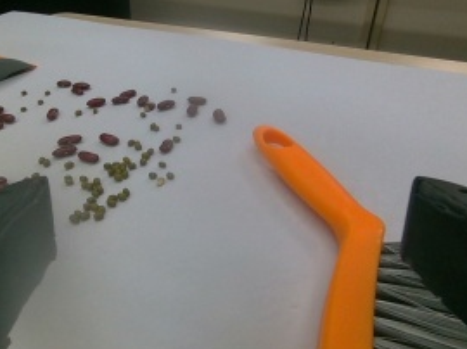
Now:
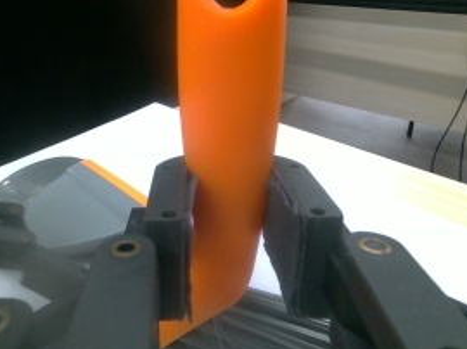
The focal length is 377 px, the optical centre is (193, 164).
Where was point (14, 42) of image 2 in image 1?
out of view
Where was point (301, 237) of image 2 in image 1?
on the gripper
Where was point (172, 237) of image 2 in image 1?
on the gripper
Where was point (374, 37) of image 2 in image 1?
out of view
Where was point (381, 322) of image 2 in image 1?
on the gripper
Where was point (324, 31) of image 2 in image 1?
out of view
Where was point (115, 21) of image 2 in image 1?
out of view
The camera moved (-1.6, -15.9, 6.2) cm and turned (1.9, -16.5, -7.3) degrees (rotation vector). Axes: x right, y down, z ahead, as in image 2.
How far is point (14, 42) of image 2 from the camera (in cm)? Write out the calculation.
Match in image 1: out of view, so can't triangulate
Depth ~ 80.2 cm
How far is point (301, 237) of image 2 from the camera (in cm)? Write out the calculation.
Match in image 1: it moves with the camera, so can't triangulate
Depth ~ 7.4 cm
